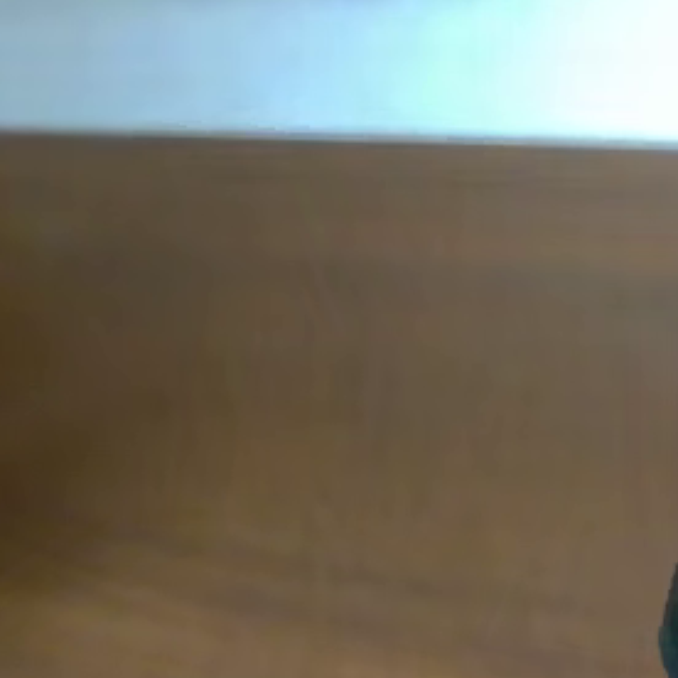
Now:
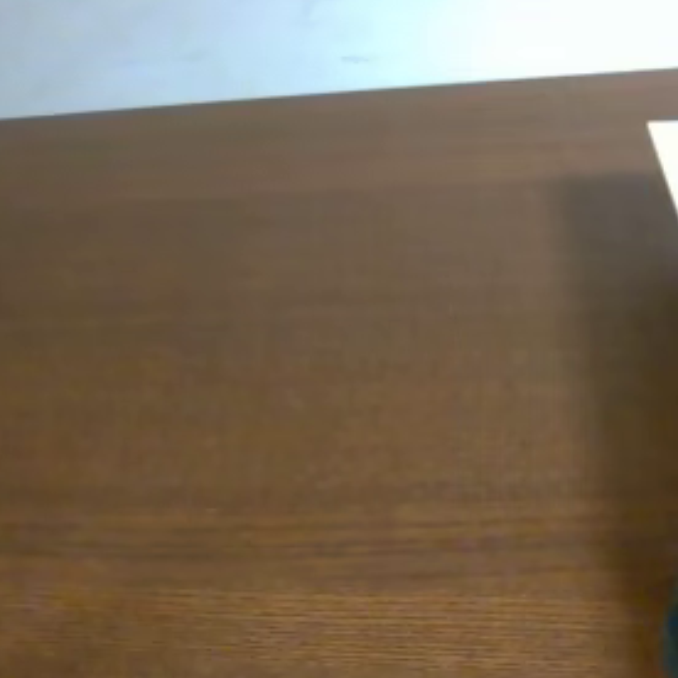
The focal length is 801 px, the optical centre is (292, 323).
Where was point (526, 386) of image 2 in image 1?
[649, 513]
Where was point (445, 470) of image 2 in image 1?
[571, 587]
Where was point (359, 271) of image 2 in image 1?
[506, 362]
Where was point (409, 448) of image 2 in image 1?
[541, 559]
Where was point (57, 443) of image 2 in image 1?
[243, 506]
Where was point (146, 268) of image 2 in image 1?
[312, 330]
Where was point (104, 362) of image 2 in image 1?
[279, 428]
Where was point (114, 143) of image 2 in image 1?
[278, 176]
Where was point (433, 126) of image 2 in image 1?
[583, 196]
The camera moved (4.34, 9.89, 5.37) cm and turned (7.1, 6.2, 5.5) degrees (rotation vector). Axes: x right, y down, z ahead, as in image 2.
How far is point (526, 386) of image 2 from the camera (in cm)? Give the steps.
Same point in image 1: (649, 513)
Lens distortion: small
Corrected for the turn = (649, 513) rotated by (-7.1, -6.2, -5.5) degrees = (581, 579)
Shift in y = 579 − 386 = 193 px
Pixels from centre = 579 − 323 = 256 px
Depth = (focal length × move down − pixels from centre × move ahead) ÷ shift = (801 × 9.89 − 256 × 5.37) ÷ 193 = (7921.89 − 1374.72) ÷ 193 = 6547.17 ÷ 193 = 33.9 cm
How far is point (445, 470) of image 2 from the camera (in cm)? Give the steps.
Same point in image 1: (571, 587)
Lens distortion: small
Corrected for the turn = (571, 587) rotated by (-7.1, -6.2, -5.5) degrees = (517, 666)
Shift in y = 666 − 470 = 196 px
Pixels from centre = 666 − 323 = 343 px
Depth = (focal length × move down − pixels from centre × move ahead) ÷ shift = (801 × 9.89 − 343 × 5.37) ÷ 196 = (7921.89 − 1841.91) ÷ 196 = 6079.98 ÷ 196 = 31.0 cm
